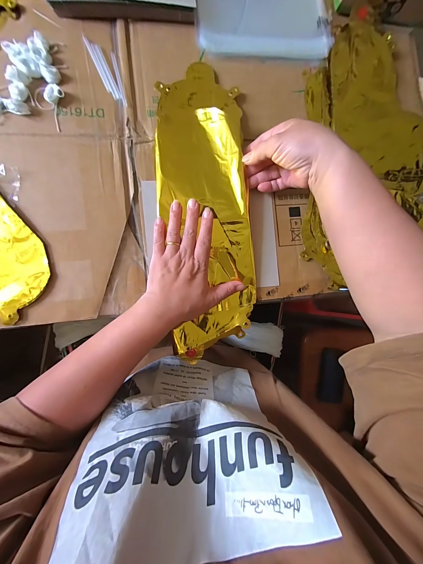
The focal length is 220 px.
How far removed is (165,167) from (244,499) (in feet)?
1.23

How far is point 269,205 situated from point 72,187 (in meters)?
0.28

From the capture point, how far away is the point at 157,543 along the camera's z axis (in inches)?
5.68

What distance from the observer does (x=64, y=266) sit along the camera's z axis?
0.29 metres

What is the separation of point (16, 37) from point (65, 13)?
0.253 feet

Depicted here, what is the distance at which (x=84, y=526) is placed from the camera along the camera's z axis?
141 millimetres

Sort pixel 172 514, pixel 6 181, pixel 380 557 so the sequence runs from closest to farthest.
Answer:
1. pixel 380 557
2. pixel 172 514
3. pixel 6 181

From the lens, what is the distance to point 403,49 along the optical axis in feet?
1.33

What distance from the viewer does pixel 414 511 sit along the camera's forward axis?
0.457ft

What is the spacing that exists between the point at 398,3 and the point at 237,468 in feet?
2.33

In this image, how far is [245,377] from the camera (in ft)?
1.21

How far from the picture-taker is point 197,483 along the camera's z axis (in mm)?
182

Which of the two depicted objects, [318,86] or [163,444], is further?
[318,86]

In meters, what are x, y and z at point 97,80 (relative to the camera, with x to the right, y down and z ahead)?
(-0.163, -0.286, 0.315)

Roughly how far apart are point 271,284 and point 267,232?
0.08m

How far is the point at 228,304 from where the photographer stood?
0.33 metres

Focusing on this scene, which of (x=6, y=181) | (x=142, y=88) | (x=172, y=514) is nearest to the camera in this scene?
(x=172, y=514)

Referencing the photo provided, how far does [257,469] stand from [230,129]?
1.282 ft

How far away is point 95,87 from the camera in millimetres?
314

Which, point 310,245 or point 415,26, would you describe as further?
point 415,26

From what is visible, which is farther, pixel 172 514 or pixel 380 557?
pixel 172 514

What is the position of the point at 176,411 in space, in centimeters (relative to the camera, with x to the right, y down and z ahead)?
(-3.6, 13.2, 22.0)

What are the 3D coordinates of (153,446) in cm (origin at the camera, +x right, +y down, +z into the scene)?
(-5.0, 14.2, 18.5)
